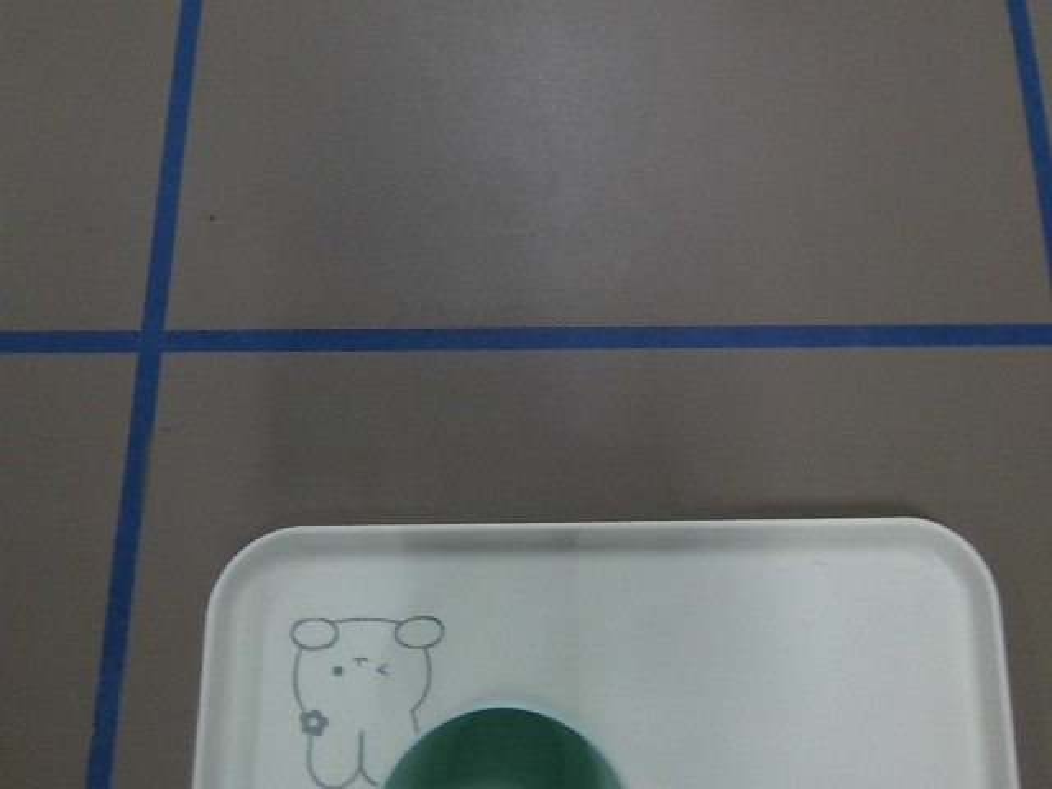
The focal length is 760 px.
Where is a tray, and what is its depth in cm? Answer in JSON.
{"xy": [725, 653], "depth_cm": 30.2}
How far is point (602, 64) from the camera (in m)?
0.36
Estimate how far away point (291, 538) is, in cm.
30.3
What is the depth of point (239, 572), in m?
0.30
